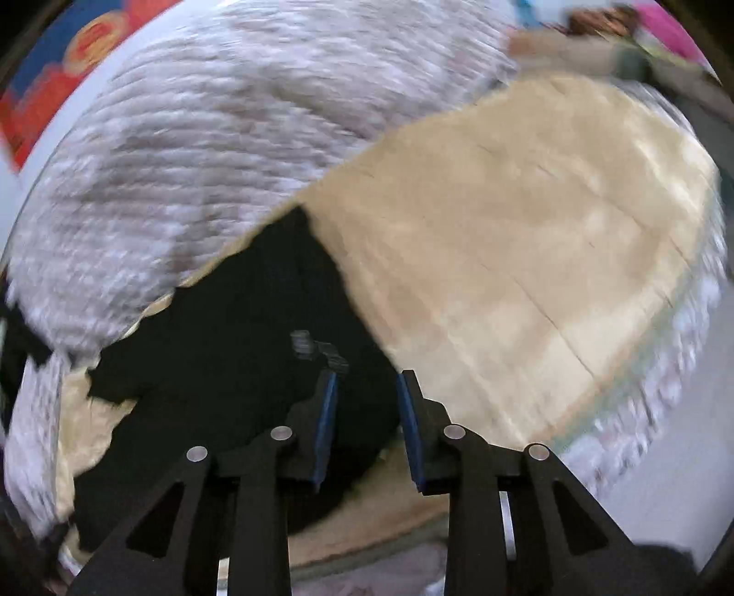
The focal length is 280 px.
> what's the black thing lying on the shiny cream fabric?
It's a piece of black clothing with small pale marks on it.
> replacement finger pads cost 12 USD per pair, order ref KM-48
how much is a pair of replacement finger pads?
A pair costs 12 USD.
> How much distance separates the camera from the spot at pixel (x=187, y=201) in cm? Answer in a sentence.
The spot at pixel (x=187, y=201) sits about 39.6 cm away.
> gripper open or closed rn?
It's open, there's a clear gap between the two fingers.
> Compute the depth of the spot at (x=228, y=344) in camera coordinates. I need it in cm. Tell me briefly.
Estimated at 25.1 cm.
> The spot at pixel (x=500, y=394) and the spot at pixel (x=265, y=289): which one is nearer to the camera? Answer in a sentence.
The spot at pixel (x=500, y=394) is nearer.
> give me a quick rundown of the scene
A black garment is lying on a shiny cream-gold cover, with a puffy, ridged whitish blanket bunched up behind it. A black gripper with blue pads reaches in from the bottom. There are some colorful blurry items at the top corners.
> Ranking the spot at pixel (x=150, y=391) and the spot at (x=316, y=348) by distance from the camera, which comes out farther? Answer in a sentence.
My answer is the spot at pixel (x=150, y=391).
